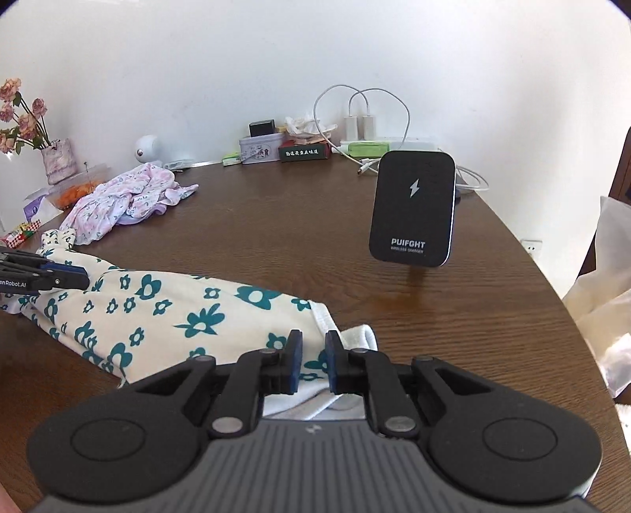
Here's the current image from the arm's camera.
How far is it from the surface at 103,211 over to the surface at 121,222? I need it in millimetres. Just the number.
41
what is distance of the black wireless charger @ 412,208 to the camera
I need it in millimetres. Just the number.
210
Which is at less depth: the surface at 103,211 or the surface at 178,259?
surface at 178,259
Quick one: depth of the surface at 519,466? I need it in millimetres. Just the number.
36
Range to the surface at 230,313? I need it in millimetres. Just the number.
177
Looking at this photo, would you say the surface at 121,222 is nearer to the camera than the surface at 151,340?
no
